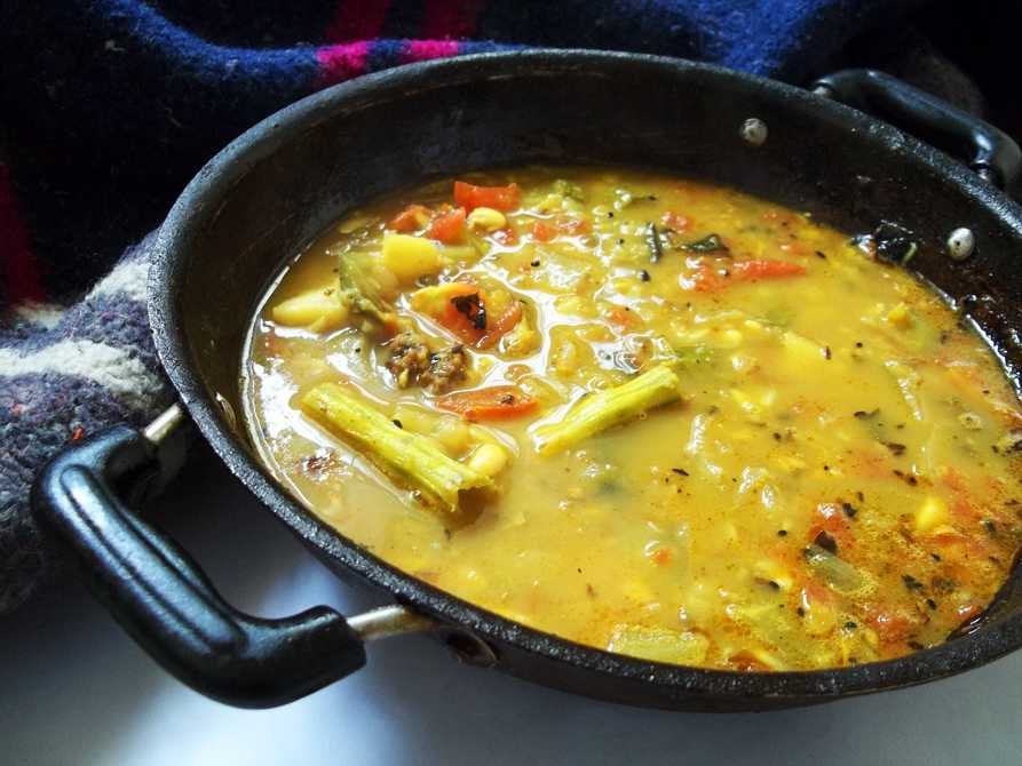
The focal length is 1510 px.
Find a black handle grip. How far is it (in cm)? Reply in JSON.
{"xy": [179, 584], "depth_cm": 36.0}
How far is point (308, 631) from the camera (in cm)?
35.9
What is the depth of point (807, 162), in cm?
56.5
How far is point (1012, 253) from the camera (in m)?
0.52
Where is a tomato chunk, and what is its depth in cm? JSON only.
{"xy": [489, 404], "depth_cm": 47.0}
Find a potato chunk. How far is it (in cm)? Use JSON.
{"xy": [313, 310], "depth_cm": 49.9}
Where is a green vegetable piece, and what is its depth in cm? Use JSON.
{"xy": [393, 447], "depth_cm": 44.3}
